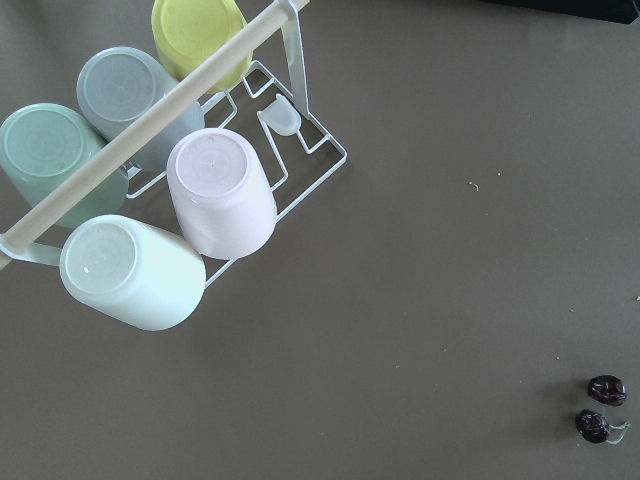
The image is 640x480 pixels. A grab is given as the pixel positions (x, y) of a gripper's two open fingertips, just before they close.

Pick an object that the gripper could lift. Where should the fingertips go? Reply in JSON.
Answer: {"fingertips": [[565, 375], [633, 394]]}

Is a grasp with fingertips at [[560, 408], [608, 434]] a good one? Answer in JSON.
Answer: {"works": true}

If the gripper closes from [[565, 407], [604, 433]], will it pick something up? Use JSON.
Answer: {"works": true}

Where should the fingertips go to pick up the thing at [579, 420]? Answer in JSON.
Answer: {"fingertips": [[549, 402], [617, 443]]}

